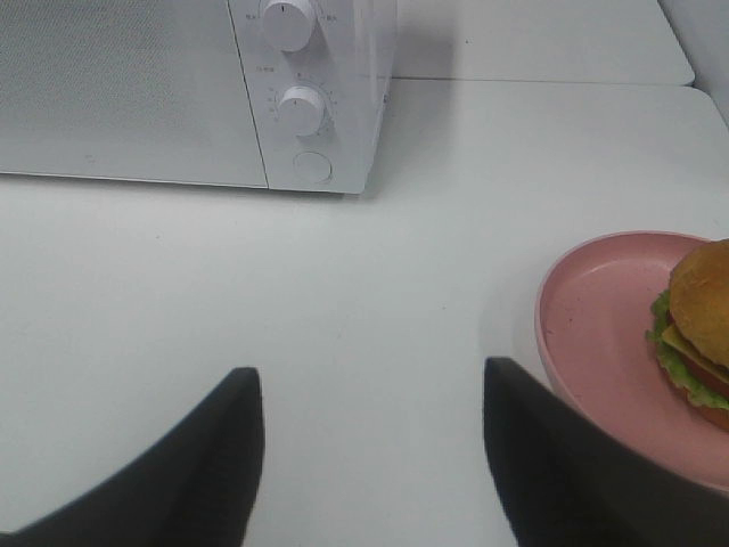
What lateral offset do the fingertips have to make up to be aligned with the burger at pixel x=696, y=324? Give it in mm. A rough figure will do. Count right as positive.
201
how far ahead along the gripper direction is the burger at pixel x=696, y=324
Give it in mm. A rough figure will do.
198
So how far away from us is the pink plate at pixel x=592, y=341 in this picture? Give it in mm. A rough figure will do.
421
